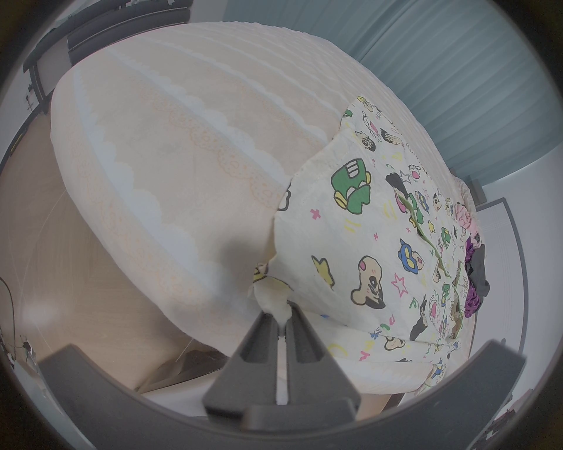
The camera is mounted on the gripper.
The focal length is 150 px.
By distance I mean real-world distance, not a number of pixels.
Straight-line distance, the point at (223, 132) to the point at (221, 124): 10 mm.
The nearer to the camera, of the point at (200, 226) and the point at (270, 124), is the point at (200, 226).
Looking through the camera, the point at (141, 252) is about 65 mm away.
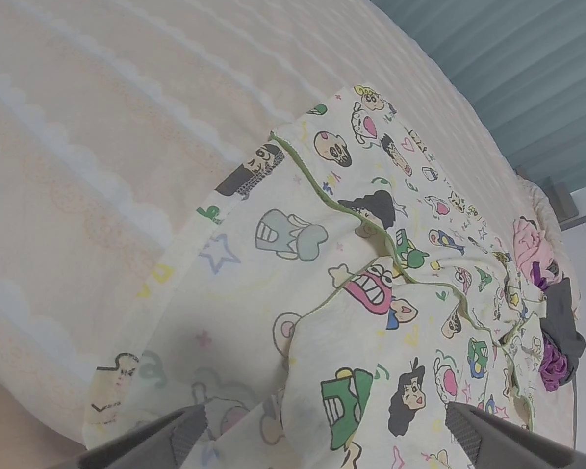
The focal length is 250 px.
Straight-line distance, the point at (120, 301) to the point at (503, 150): 1935 mm.
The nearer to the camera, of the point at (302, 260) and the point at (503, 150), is the point at (302, 260).
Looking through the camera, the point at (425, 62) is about 799 mm away.
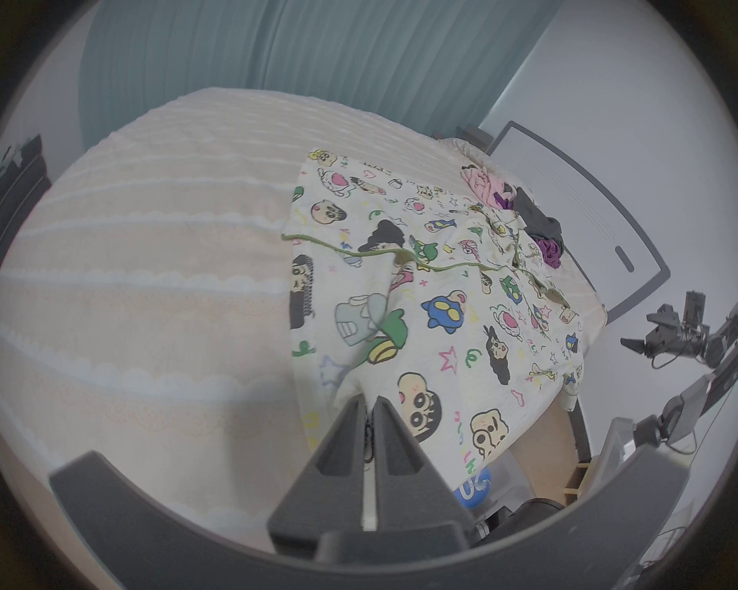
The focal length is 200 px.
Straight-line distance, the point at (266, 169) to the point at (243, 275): 186 mm.
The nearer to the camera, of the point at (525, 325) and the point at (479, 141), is the point at (525, 325).
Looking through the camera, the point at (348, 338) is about 138 mm away.
